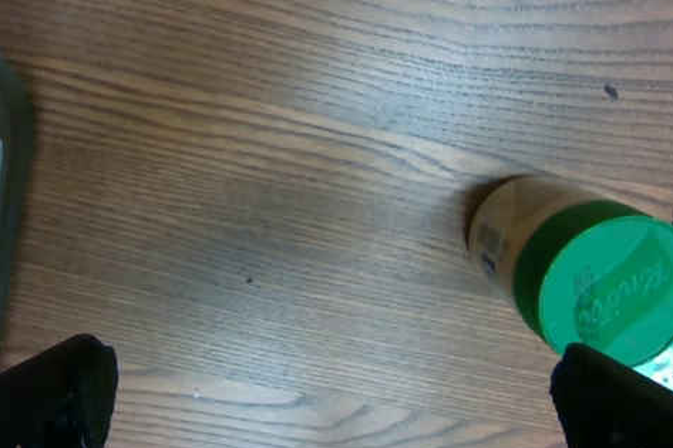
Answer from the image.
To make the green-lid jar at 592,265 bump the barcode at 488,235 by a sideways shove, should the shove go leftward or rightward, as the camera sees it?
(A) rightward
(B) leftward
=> (B) leftward
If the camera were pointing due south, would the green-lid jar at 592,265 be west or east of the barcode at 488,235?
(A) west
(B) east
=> (A) west
